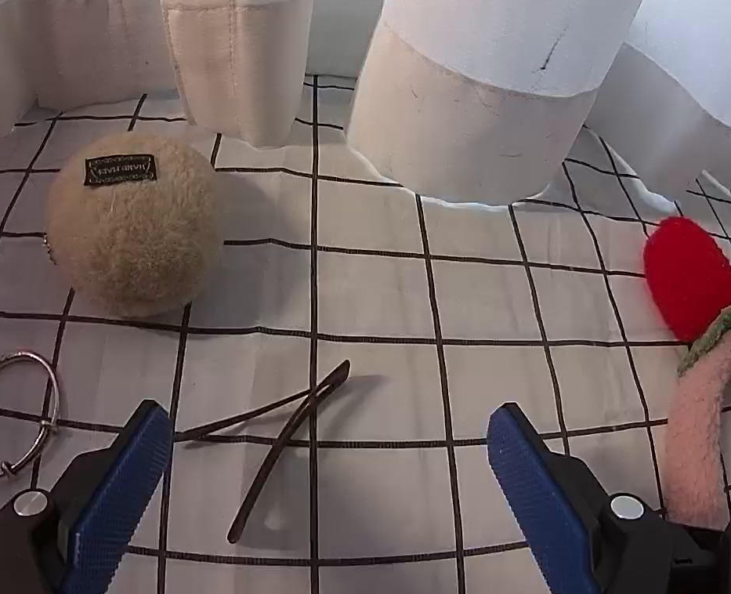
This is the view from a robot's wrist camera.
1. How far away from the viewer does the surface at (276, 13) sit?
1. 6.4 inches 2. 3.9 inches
1. 6.4 inches
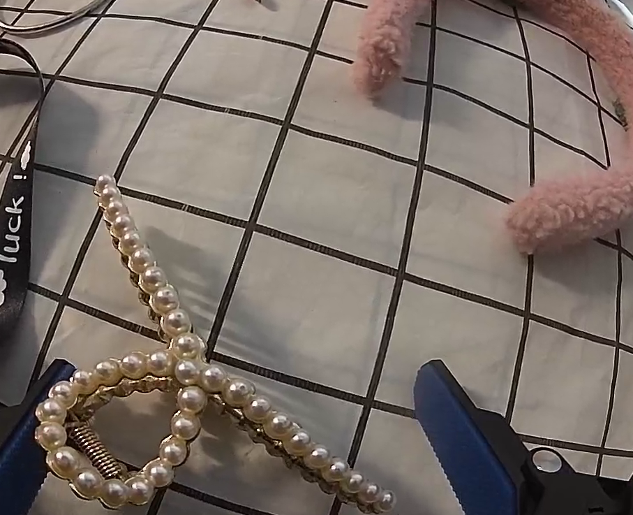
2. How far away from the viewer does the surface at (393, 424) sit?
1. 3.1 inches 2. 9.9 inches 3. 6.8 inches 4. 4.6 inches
4. 4.6 inches
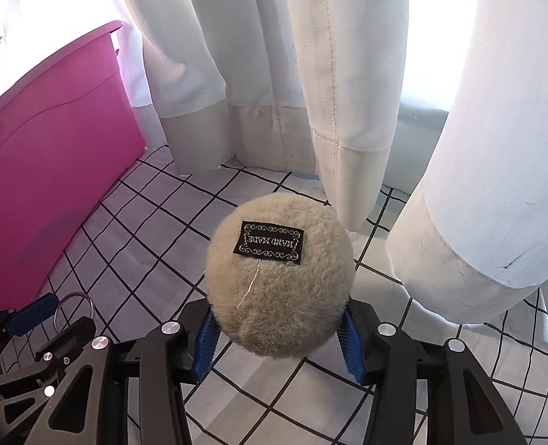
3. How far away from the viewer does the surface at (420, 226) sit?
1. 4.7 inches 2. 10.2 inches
1. 4.7 inches
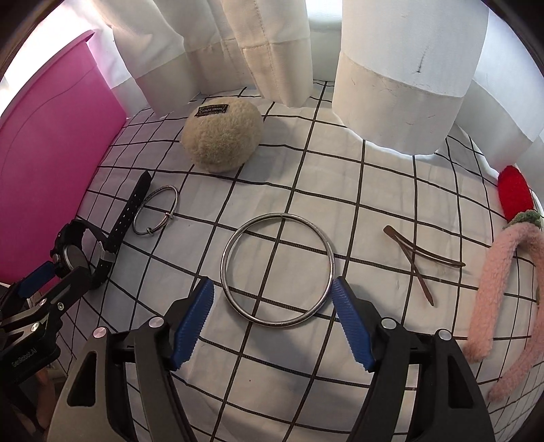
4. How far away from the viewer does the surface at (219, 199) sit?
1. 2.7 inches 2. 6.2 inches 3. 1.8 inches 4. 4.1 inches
2. 6.2 inches
